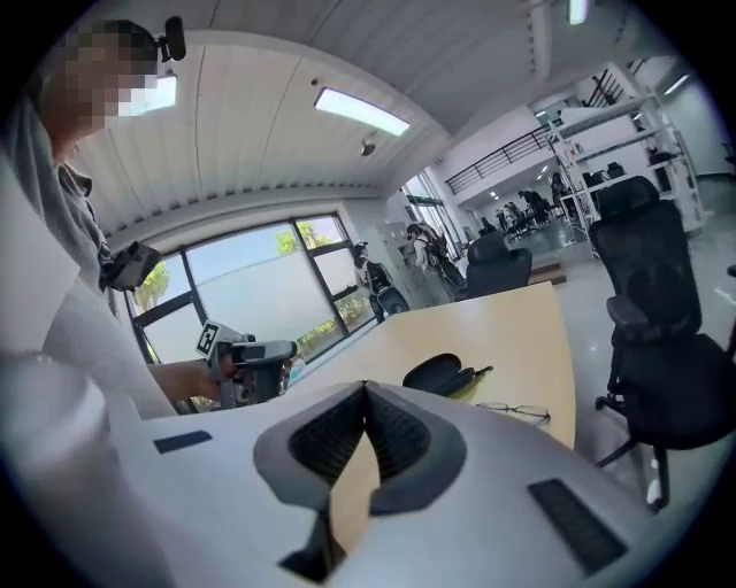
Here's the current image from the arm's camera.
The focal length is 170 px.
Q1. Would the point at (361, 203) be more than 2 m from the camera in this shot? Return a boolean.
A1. true

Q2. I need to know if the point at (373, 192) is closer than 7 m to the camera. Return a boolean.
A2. true

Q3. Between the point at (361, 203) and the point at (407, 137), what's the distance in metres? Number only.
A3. 1.43

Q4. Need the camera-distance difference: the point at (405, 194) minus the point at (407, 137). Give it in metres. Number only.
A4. 2.12

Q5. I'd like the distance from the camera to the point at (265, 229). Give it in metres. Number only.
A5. 2.24

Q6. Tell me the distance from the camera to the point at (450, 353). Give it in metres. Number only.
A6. 0.50

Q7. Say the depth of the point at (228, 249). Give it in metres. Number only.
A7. 1.90

